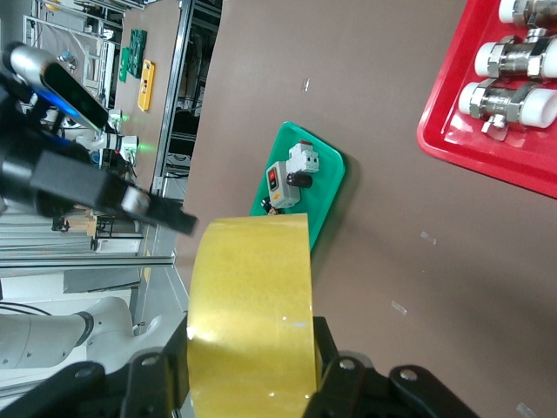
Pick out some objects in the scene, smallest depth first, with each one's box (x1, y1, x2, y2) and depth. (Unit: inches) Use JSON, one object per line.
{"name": "metal valve fitting", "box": [475, 28, 557, 80], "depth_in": 14.5}
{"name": "metal valve fitting", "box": [460, 78, 540, 141], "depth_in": 15.5}
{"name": "red tray", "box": [417, 0, 557, 198], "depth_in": 16.0}
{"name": "green tray", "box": [251, 121, 345, 248], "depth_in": 28.9}
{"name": "yellow tool", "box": [138, 59, 155, 111], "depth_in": 88.3}
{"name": "green plastic box", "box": [128, 29, 147, 78], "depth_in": 97.4}

